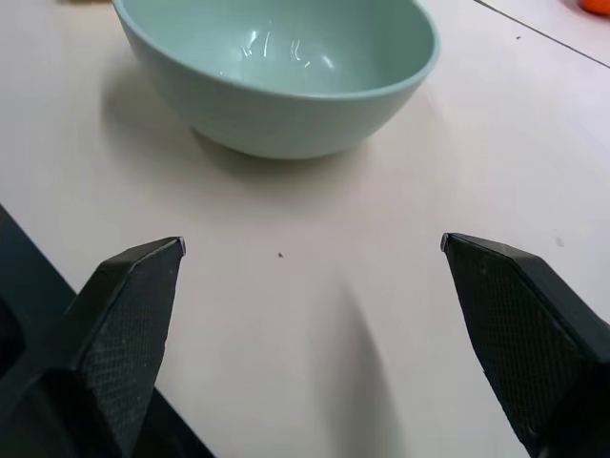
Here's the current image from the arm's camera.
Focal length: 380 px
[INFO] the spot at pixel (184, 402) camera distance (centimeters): 12.0
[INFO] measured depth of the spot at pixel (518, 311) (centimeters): 7.0
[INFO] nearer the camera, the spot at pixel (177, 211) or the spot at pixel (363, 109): spot at pixel (363, 109)
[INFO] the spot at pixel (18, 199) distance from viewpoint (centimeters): 15.5
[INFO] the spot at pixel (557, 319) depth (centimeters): 6.2
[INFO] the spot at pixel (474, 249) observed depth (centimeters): 8.8
